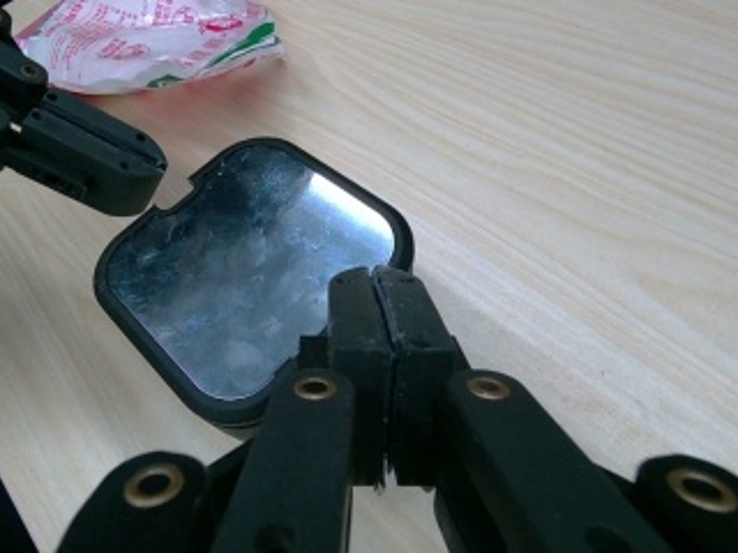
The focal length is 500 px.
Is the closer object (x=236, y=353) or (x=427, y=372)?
(x=427, y=372)

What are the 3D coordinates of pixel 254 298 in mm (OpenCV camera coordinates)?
(-29, 6, 126)

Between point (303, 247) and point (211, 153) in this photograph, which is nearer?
point (303, 247)

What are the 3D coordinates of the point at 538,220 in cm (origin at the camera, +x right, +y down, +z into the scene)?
(7.7, -2.6, 23.7)

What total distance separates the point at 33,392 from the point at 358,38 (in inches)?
10.67

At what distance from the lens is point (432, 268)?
229 mm

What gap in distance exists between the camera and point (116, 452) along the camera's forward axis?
197 millimetres

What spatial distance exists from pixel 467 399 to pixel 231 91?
0.938 ft

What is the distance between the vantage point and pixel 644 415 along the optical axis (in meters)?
0.19

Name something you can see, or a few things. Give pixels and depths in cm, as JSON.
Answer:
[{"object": "lid", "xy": [243, 277], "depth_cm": 12.9}]

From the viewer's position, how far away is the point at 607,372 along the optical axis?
199 millimetres

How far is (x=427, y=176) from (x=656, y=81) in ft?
0.43

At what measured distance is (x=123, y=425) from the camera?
0.666ft

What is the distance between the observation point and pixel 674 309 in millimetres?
210

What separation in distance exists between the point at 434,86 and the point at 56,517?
10.94 inches

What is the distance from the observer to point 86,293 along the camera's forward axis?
0.24 meters

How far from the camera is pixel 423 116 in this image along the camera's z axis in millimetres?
277
